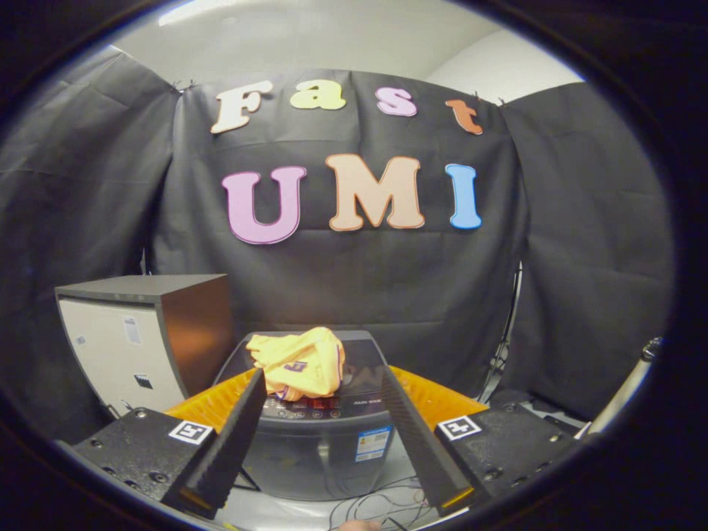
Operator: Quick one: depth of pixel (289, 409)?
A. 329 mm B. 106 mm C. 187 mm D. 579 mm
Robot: A.
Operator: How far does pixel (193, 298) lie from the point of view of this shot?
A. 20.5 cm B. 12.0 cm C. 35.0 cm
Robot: C.
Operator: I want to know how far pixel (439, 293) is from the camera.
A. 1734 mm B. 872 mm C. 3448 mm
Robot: B.
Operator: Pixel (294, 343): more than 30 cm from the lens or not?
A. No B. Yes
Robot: B.
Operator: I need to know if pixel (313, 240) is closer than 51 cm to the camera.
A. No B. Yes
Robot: A.
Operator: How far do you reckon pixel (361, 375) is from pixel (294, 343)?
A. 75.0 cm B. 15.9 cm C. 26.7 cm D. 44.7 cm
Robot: B.
